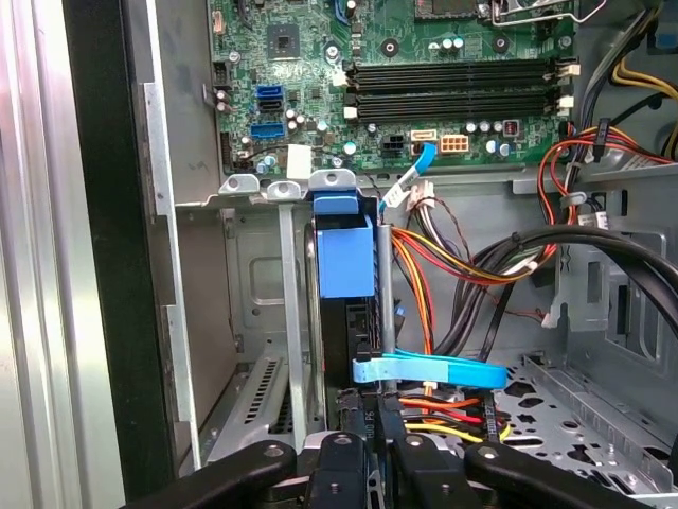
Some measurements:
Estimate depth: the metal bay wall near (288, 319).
I'd say 6.8 inches.

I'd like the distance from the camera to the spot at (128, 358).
The spot at (128, 358) sits about 5.9 inches away.

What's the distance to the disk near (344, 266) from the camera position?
The camera is 6.5 inches from the disk near (344, 266).

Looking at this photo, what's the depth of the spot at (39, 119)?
The spot at (39, 119) sits about 12.4 inches away.

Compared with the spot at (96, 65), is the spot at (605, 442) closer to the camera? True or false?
False

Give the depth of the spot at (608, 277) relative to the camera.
Close to 10.5 inches.

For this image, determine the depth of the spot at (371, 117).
Estimated at 11.5 inches.

